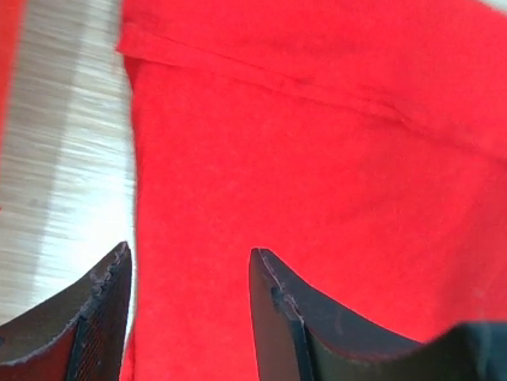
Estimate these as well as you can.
What's the distance from my viewpoint to the red cloth at x=343, y=115?
32.0 cm
Would the gripper have to move left or right to meet the red cloth at x=343, y=115?
right
